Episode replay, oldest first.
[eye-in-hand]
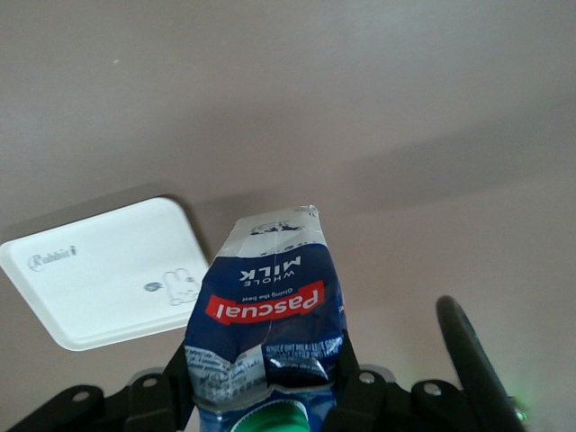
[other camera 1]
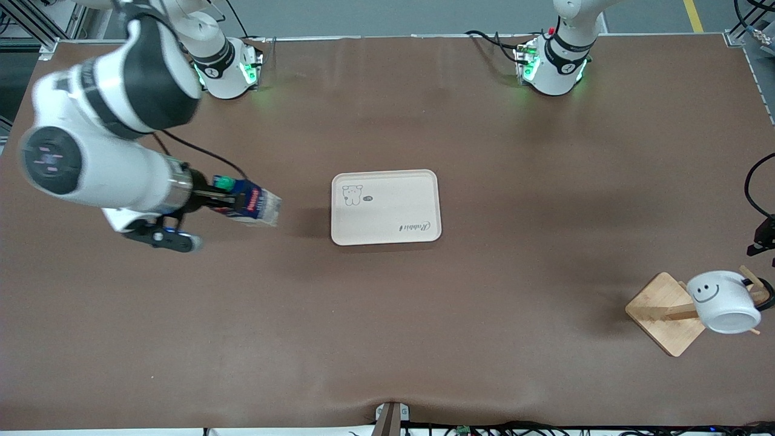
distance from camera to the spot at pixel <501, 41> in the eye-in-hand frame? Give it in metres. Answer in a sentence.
The spot at pixel <501, 41> in the eye-in-hand frame sits 0.410 m from the camera.
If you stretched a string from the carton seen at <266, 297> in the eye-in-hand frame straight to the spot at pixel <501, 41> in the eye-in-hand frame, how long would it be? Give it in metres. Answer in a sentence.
The straight-line distance between the carton seen at <266, 297> in the eye-in-hand frame and the spot at pixel <501, 41> in the eye-in-hand frame is 0.434 m.
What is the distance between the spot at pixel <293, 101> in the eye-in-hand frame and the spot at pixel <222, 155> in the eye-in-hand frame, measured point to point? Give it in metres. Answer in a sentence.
The direct distance between the spot at pixel <293, 101> in the eye-in-hand frame and the spot at pixel <222, 155> in the eye-in-hand frame works out to 0.118 m.
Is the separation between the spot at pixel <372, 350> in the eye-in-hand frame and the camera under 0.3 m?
no
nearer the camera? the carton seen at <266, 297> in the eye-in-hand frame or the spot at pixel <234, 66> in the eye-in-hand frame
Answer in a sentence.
Measured from the camera, the closer of the carton seen at <266, 297> in the eye-in-hand frame and the spot at pixel <234, 66> in the eye-in-hand frame is the carton seen at <266, 297> in the eye-in-hand frame.
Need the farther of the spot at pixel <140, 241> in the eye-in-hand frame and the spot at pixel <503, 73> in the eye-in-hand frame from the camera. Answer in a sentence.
Of the spot at pixel <140, 241> in the eye-in-hand frame and the spot at pixel <503, 73> in the eye-in-hand frame, the one farther from the camera is the spot at pixel <140, 241> in the eye-in-hand frame.
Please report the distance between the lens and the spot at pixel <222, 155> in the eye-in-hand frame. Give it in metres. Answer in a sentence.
The distance from the camera to the spot at pixel <222, 155> in the eye-in-hand frame is 0.470 m.
